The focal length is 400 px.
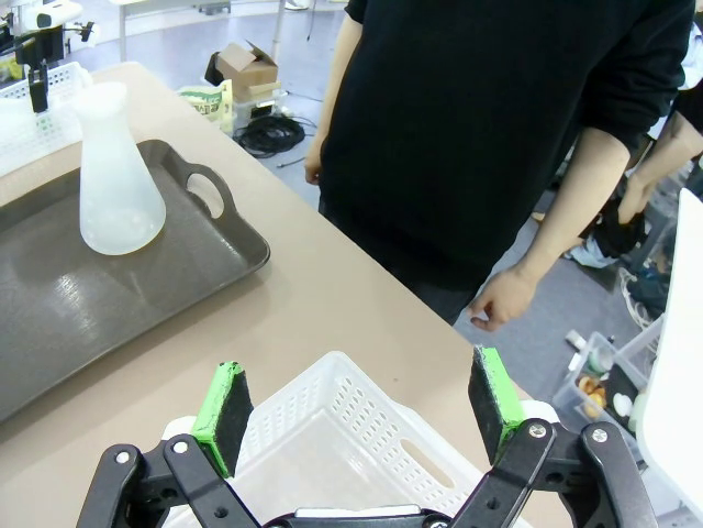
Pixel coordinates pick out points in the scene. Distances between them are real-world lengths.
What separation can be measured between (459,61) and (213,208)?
0.324m

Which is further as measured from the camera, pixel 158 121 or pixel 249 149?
pixel 249 149

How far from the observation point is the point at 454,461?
0.813 ft

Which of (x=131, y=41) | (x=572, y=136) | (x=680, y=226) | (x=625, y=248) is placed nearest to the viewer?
(x=572, y=136)

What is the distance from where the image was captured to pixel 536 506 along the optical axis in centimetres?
29.7

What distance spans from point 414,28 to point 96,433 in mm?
503

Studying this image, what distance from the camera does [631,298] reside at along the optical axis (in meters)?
1.814

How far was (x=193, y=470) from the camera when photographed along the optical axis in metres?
0.081

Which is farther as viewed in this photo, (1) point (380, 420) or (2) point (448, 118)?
(2) point (448, 118)

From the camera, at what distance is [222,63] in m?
1.933

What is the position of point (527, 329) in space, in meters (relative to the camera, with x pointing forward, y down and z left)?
(1.537, 0.228, -0.725)

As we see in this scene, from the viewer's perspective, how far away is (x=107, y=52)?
2.679 metres

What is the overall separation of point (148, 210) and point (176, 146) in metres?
0.193

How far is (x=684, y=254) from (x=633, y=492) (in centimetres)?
92.0

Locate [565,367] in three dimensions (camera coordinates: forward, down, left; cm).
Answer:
(143.9, 38.1, -86.5)

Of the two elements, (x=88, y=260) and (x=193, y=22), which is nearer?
(x=88, y=260)

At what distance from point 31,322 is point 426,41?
0.508 meters

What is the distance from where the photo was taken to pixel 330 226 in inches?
18.94

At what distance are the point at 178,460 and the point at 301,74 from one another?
316.6 cm

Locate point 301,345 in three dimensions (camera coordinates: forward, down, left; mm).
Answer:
(369, 67, 48)

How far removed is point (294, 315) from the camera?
38.9 cm

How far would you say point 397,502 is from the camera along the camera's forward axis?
28.6cm

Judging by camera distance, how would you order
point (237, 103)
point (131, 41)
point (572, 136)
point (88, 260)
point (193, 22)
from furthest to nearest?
point (193, 22)
point (131, 41)
point (237, 103)
point (572, 136)
point (88, 260)
